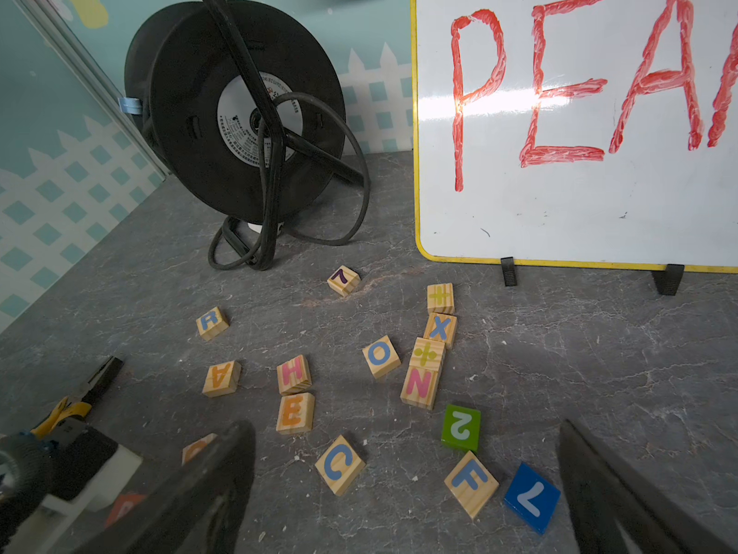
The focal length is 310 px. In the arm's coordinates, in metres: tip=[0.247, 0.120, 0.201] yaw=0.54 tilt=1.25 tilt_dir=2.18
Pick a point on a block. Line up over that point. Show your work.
Block: at (338, 464)
Going straight down, the gripper lands at: (459, 533)
Gap right in the picture ≈ -0.096 m
Gap up in the picture ≈ 0.041 m
Picture right, in the arm's axes = (cos(yaw), sin(yaw)) = (cos(0.54), sin(0.54)) = (0.858, 0.514)
Picture up, in the arm's axes = (-sin(yaw), cos(yaw)) = (-0.514, 0.858)
Move = gap right × picture right + gap up × picture up = -0.096 × (0.858, 0.514) + 0.041 × (-0.514, 0.858) = (-0.103, -0.014) m
Goal = tip + move = (0.247, 0.120) + (-0.103, -0.014) = (0.144, 0.106) m
Length of the move = √((-0.103)² + (-0.014)²) = 0.104 m
Lined up before the move (within 0.02 m)? 0.104 ≥ 0.02, so no
